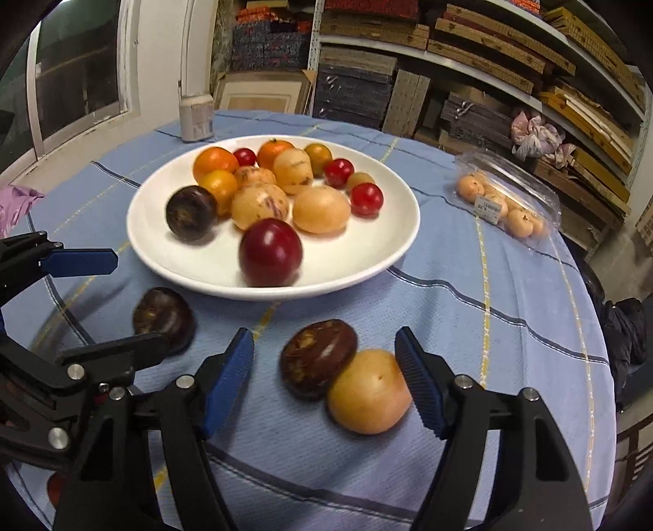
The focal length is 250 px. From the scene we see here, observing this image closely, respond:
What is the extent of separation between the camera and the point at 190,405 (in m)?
0.062

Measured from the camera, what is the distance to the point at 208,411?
0.063m

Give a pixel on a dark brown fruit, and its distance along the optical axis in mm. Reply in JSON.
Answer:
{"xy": [318, 358], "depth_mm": 105}

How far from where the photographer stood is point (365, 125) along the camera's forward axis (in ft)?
3.732

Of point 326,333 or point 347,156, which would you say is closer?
point 326,333

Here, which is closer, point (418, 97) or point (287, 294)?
point (287, 294)

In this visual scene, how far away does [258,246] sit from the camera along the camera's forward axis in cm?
13.5

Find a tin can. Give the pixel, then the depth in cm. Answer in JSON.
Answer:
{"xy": [197, 116], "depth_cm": 33.3}

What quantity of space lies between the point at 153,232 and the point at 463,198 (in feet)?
1.231

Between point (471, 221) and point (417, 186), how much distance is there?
3.46 inches

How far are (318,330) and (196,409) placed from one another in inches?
2.72

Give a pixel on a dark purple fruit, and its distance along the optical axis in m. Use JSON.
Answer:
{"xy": [163, 316], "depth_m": 0.117}

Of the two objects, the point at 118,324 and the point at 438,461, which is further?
the point at 118,324

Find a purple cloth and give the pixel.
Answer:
(12,204)

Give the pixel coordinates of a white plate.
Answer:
(391,244)

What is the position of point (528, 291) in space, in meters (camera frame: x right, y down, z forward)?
(0.215, 0.024, 0.196)

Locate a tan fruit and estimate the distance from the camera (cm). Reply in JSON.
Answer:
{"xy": [369, 392], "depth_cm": 10.0}

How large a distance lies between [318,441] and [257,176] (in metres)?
0.198

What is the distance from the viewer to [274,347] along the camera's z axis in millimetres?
139

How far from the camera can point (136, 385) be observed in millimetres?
105

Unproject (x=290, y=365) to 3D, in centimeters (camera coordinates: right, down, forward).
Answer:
(-1.4, 4.4, 10.7)

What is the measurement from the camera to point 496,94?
2.532ft

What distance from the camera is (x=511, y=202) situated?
0.271 metres
